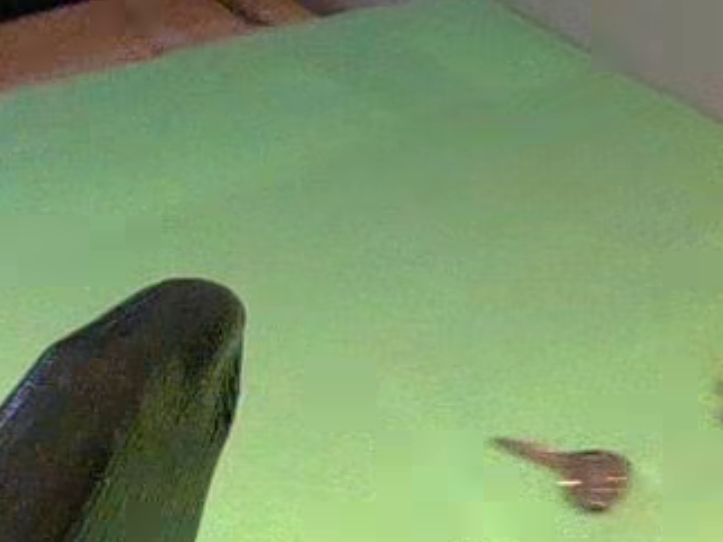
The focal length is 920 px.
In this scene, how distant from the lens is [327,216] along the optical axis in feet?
1.593

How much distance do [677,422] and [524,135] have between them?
0.232 meters

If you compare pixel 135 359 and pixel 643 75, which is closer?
pixel 135 359

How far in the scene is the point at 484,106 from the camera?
1.878 feet

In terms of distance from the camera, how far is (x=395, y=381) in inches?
15.37

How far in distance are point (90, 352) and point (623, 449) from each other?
1.029ft

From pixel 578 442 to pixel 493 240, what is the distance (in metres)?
0.137

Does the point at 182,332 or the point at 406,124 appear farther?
the point at 406,124

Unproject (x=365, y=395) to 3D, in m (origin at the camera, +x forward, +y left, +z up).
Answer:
(0.385, -0.003, -0.053)

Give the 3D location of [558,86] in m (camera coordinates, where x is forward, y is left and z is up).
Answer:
(0.591, -0.132, 0.122)

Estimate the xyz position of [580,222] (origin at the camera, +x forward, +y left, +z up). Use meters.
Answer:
(0.478, -0.119, 0.025)

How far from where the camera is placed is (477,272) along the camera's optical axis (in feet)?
1.470

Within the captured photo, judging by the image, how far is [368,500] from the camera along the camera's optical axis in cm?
34.4

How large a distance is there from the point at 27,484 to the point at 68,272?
1.336ft

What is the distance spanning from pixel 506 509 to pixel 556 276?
14.2 cm

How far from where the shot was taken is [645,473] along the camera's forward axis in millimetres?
349

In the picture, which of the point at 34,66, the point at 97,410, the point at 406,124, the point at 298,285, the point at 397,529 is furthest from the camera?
the point at 34,66

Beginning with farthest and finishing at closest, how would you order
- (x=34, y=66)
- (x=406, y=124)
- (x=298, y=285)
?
(x=34, y=66) → (x=406, y=124) → (x=298, y=285)

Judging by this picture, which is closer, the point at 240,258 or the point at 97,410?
the point at 97,410

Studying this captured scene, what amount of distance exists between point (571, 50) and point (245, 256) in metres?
0.304

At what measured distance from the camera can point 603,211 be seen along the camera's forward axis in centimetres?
48.5

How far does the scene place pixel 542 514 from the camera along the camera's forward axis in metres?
0.337

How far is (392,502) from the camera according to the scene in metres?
0.343
